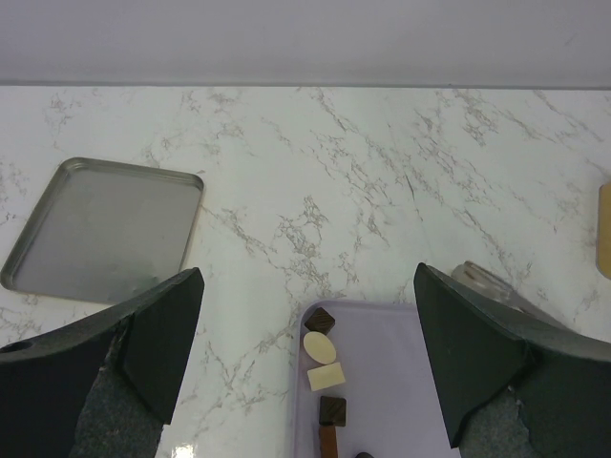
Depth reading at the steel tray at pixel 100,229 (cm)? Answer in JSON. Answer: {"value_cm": 45.2}
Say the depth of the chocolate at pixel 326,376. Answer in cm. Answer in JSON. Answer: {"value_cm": 38.3}
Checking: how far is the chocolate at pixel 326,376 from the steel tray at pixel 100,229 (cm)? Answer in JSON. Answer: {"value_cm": 31.9}
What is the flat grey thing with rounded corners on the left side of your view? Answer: It is an empty grey tray that looks like metal.
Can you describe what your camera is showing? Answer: Two dark gripper fingers reach over a white marble-patterned table with an empty grey tray on the left and a pale purple tray holding small brown and cream pieces near the bottom.
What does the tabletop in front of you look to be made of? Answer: White marble, or a marble-effect surface
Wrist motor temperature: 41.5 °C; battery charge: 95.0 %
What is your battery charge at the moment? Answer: 95.0 %
